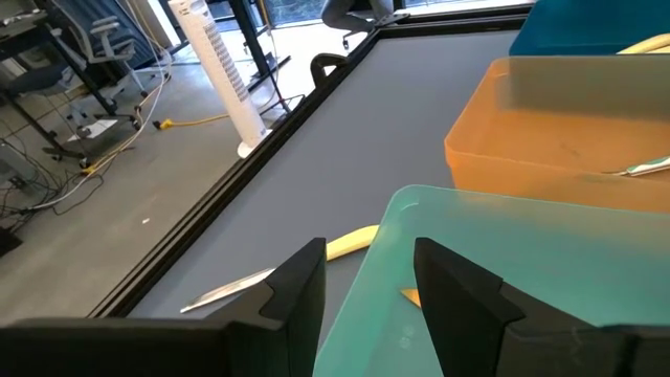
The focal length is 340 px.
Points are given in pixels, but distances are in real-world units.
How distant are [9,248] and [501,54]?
2.806 meters

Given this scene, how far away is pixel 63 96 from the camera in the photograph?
10.809ft

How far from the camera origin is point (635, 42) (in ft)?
1.488

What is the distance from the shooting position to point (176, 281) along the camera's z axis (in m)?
0.358

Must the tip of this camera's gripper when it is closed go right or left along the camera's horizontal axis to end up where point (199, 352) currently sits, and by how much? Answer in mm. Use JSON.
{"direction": "left", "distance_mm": 25}

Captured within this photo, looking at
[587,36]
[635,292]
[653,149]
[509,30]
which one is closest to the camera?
[635,292]

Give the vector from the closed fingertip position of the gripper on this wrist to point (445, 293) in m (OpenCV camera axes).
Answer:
(0.016, 0.006, -0.028)

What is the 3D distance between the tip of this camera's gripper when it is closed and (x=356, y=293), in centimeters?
12.3

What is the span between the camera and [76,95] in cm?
338.6

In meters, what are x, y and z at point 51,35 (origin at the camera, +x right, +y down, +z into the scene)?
(-2.174, -1.191, 2.547)

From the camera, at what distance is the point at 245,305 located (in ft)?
0.206

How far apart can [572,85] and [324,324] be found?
1.190ft

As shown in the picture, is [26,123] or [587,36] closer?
[587,36]

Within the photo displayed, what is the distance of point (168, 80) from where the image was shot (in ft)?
12.121

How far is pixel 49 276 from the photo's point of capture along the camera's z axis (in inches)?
70.08

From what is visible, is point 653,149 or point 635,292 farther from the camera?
point 653,149

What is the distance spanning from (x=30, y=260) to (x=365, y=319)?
248.5 centimetres

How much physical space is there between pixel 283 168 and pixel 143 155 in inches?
98.70

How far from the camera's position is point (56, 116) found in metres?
3.203

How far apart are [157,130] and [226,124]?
0.705 meters

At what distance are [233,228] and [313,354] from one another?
0.331 m

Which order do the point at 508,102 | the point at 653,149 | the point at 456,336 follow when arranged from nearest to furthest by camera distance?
the point at 456,336 → the point at 653,149 → the point at 508,102

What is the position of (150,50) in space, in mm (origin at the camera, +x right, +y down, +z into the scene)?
(-2045, -1534, 3649)

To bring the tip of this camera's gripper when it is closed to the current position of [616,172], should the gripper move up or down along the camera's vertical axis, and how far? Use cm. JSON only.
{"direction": "up", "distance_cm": 3.7}

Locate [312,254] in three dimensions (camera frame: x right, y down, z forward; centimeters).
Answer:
(-0.7, 1.7, 9.0)

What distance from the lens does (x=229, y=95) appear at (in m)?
1.893

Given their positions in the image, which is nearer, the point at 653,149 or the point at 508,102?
the point at 653,149
